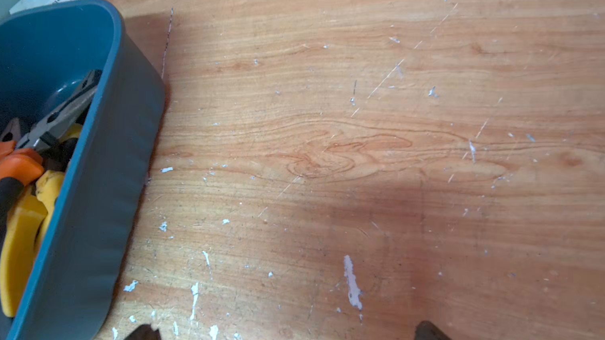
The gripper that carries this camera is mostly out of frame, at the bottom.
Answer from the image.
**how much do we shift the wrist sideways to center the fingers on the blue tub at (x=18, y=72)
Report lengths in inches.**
9.9 inches left

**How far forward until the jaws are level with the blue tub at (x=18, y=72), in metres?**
0.203 metres

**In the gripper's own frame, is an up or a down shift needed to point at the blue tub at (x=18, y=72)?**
up

